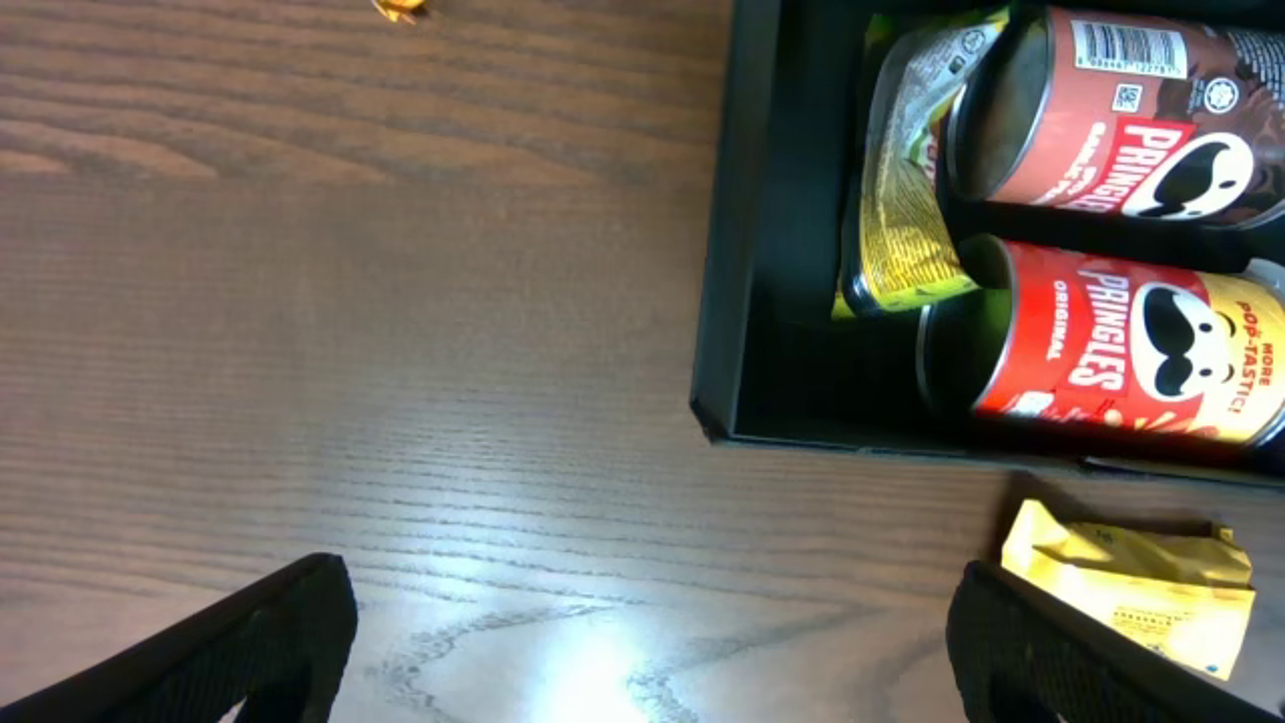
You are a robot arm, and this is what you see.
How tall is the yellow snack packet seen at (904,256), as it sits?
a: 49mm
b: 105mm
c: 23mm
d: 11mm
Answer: a: 49mm
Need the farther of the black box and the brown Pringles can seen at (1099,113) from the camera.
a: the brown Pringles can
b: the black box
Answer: b: the black box
